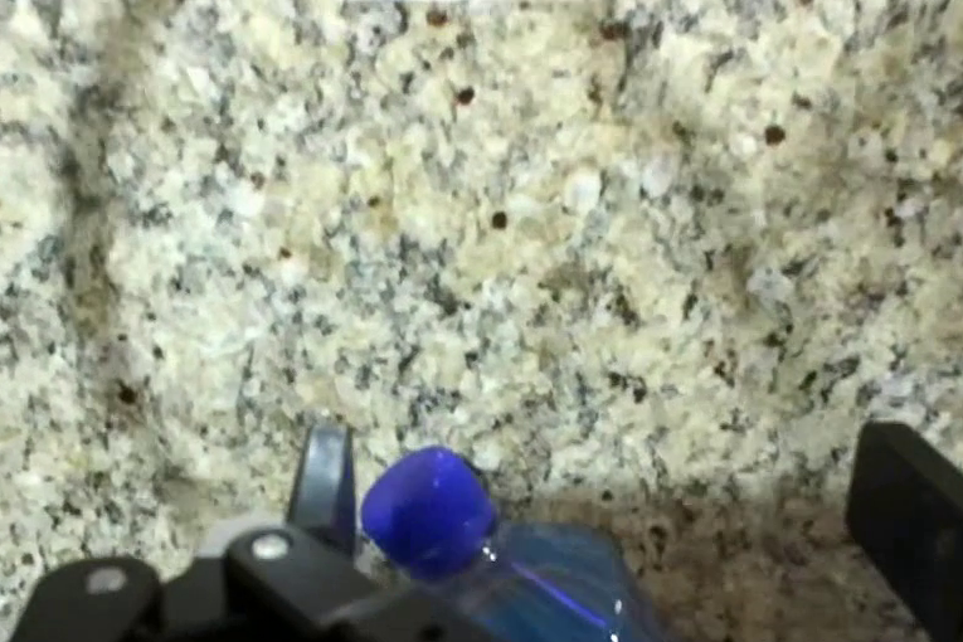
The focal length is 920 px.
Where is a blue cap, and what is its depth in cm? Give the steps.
Position in the image: (431, 511)
Edges: (387, 558), (475, 470)
Apparent span = √((475 − 387)² + (558 − 470)²) = 124 px
Physical span ≈ 3.1 cm
Distance = focal length × physical span ÷ apparent span = 920 × 3.1 ÷ 124 = 23.0 cm
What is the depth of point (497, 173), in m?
0.243
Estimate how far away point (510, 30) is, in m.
0.232
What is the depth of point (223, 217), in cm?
24.6
